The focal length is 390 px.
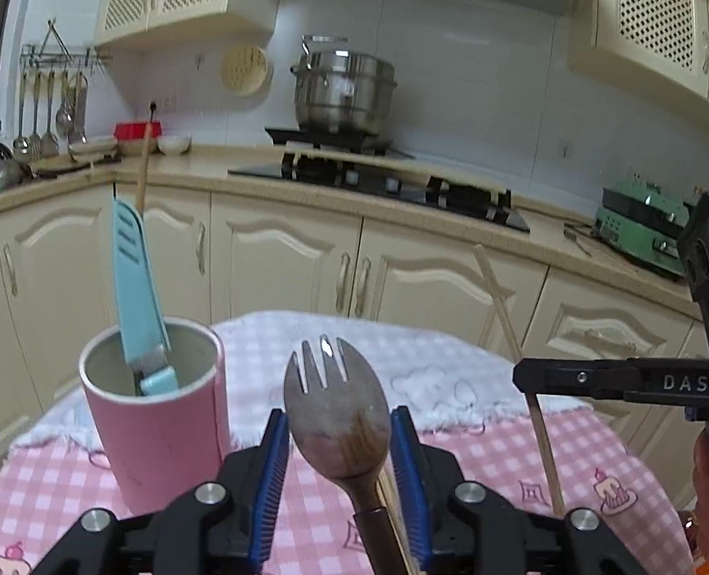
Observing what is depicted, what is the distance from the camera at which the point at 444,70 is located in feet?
3.828

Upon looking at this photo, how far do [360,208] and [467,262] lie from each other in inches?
9.89

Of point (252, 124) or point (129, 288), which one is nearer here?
point (129, 288)

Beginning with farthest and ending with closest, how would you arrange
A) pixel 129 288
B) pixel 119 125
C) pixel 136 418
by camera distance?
pixel 119 125 > pixel 129 288 > pixel 136 418

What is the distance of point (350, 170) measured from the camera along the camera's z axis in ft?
3.006

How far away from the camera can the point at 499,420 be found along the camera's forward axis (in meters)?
0.333

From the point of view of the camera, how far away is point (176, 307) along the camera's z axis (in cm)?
109.9

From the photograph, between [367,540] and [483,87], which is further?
[483,87]

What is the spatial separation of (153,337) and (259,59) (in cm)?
144.8

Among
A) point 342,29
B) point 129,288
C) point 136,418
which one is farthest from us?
point 342,29

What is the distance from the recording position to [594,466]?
11.05 inches

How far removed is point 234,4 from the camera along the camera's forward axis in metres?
0.997

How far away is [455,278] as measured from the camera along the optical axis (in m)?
0.805

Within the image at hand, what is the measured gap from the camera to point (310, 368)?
122mm

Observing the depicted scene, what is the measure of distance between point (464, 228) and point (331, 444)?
0.710 m

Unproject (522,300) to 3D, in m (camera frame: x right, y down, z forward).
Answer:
(0.357, 0.022, 0.771)

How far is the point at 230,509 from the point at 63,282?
1.186 meters

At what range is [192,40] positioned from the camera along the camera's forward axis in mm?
1324

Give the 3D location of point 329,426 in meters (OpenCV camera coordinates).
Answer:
(-0.008, 0.042, 0.111)

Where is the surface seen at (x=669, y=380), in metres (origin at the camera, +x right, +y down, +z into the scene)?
(0.128, 0.034, 0.115)

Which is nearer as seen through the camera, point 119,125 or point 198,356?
point 198,356

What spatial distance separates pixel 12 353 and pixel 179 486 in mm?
1036

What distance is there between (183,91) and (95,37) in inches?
20.99
